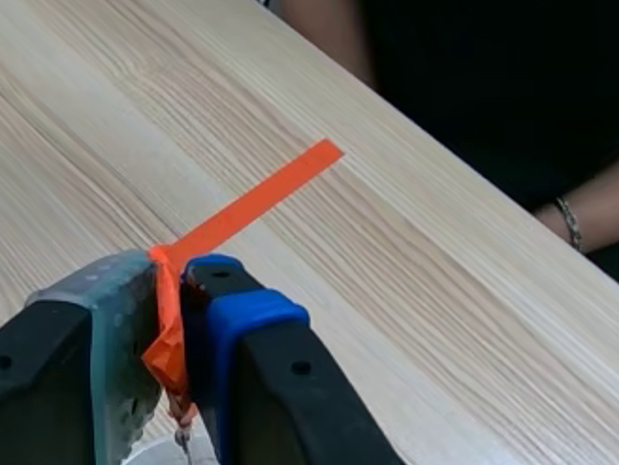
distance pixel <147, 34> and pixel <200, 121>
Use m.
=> About 0.097 m, straight-line.
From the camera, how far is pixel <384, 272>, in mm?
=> Approximately 489 mm.
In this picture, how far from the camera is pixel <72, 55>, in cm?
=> Maybe 55.2 cm.
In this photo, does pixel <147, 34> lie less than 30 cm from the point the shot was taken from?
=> No.
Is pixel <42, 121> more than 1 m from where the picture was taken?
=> No.
